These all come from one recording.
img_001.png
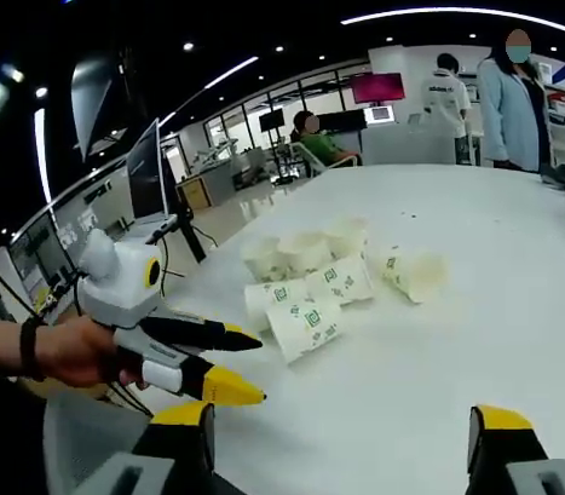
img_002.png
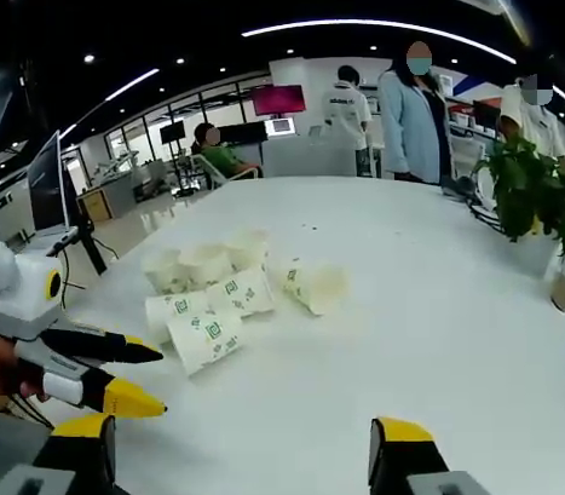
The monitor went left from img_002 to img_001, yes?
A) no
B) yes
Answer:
A) no
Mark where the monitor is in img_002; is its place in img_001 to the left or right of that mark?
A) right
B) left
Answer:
A) right
